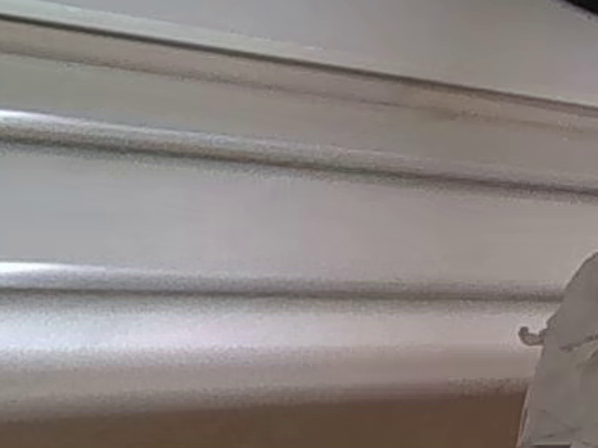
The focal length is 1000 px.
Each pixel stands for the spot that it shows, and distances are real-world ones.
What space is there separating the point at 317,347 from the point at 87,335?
73 mm

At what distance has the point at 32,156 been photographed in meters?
0.318

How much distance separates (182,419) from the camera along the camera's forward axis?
400 millimetres

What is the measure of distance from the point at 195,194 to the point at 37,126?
4.8 centimetres

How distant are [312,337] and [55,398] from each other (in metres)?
0.084

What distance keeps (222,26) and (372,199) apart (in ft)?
0.243

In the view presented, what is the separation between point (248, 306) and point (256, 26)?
0.090 metres

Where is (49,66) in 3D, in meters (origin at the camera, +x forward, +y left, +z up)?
(0.320, 0.069, 0.044)

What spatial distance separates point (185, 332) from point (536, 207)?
0.143m

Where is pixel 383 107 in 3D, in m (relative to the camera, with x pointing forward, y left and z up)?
(0.362, -0.030, 0.041)

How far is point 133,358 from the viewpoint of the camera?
327 mm

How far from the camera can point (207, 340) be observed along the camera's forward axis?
1.096 feet

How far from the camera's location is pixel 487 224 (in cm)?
37.6

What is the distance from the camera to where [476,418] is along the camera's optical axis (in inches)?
17.82

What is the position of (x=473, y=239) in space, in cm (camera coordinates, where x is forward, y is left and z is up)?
(37.3, -6.5, -0.5)

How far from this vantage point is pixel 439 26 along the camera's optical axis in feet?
1.210

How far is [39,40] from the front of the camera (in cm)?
31.9

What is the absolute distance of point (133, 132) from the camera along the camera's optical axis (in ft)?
1.078
